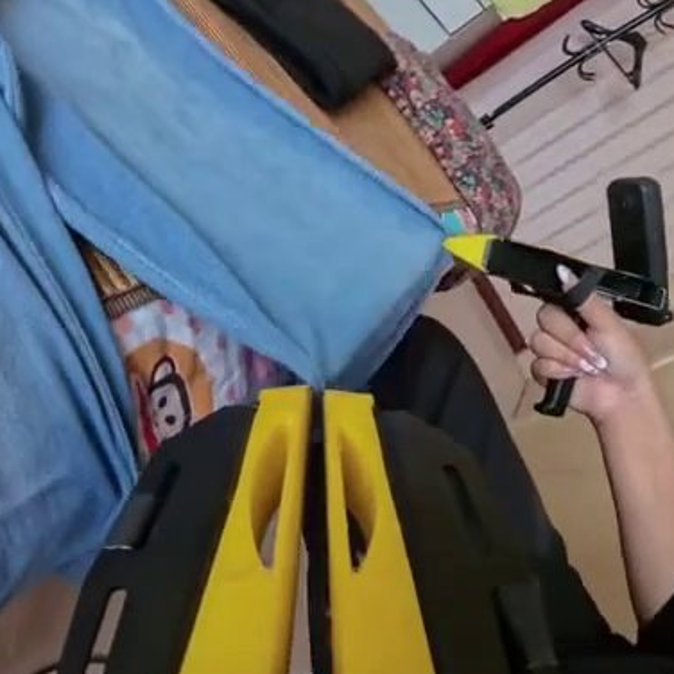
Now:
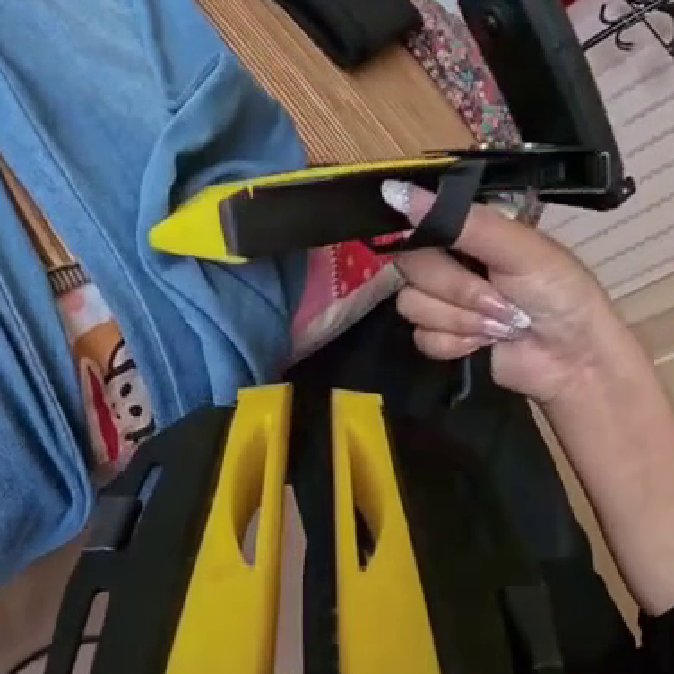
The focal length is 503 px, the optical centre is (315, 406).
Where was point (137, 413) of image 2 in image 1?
[171, 421]
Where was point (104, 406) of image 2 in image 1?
[147, 415]
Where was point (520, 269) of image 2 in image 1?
moved
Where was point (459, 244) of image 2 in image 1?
moved
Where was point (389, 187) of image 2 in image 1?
moved
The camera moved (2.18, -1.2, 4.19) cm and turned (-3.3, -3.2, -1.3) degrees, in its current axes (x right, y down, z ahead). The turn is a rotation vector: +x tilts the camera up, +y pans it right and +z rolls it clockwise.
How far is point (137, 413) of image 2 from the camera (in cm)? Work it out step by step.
Match in image 1: (171, 421)
Lens distortion: too large to triangulate
Estimated depth ≈ 23.2 cm
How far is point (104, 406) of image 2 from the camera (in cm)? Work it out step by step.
Match in image 1: (147, 415)
Lens distortion: too large to triangulate
Estimated depth ≈ 21.0 cm
